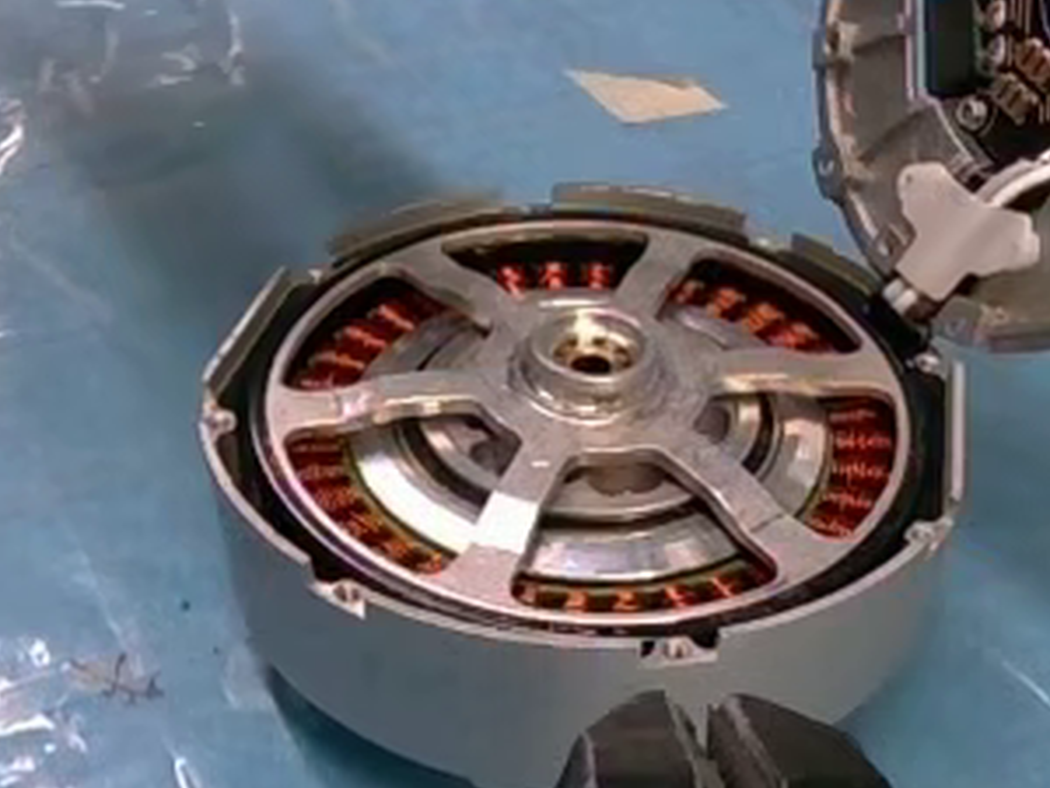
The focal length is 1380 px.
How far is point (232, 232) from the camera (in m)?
0.252
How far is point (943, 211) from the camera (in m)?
0.173
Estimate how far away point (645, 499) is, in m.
0.158
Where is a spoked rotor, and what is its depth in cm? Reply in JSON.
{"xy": [572, 415], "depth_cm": 16.4}
